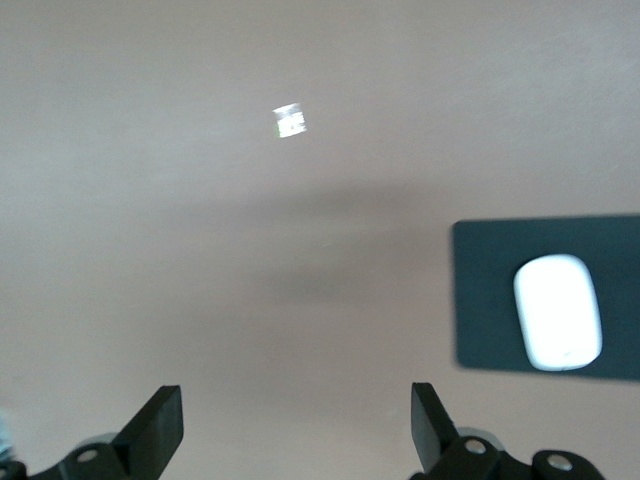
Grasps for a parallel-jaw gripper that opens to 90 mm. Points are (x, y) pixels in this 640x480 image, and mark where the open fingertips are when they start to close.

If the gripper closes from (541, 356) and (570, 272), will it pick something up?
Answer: No

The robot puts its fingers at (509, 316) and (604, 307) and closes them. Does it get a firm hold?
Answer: Yes

